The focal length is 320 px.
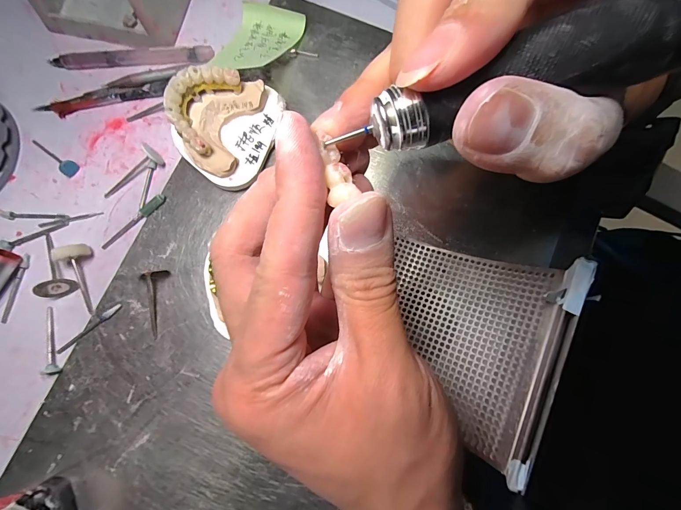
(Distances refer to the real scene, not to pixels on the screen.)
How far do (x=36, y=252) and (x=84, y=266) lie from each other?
0.035 meters

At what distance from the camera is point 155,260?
0.705 feet

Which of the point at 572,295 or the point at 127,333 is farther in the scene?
the point at 127,333

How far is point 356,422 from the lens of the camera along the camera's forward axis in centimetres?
8.9

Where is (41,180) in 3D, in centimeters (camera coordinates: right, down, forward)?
(-21.5, -5.4, 22.7)

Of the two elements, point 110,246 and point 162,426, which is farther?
point 110,246

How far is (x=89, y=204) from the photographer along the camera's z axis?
223 millimetres

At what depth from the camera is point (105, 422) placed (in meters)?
0.197

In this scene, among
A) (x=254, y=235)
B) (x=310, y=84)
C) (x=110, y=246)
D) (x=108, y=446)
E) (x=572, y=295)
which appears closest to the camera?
(x=254, y=235)

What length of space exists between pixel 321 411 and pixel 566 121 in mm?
101

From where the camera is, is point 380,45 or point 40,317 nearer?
point 40,317

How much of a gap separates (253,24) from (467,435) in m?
0.313

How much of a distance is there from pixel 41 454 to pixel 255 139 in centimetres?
24.0

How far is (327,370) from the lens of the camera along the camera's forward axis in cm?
9.8

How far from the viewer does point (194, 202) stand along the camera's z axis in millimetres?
222

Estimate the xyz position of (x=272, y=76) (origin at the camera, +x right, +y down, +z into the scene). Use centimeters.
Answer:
(-5.2, -13.7, 24.1)

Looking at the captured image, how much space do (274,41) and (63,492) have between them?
0.330 meters

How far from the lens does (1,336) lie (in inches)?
8.12

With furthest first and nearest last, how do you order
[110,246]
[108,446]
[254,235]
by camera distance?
[110,246] > [108,446] > [254,235]

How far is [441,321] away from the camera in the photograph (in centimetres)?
18.7

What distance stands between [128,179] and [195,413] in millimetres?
167

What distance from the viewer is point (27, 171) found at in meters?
0.227

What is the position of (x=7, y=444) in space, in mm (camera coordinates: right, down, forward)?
(-206, 117, 195)
